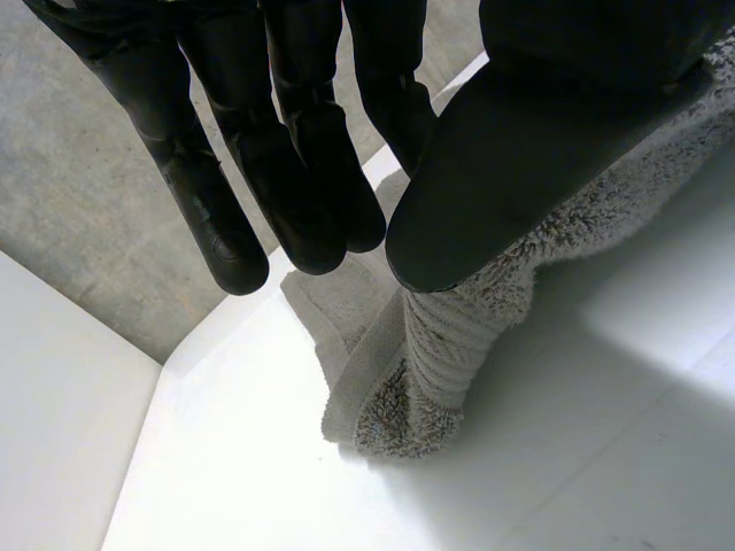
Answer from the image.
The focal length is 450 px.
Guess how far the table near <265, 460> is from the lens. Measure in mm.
266 millimetres, roughly.
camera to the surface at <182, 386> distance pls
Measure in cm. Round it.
The surface at <182, 386> sits about 49 centimetres away.
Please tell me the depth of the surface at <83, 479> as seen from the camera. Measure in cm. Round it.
39 centimetres from the camera.
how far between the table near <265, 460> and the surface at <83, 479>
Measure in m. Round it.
About 0.24 metres.
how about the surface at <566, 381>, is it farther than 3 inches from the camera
Yes.
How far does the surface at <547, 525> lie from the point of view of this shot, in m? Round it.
About 0.13 metres.
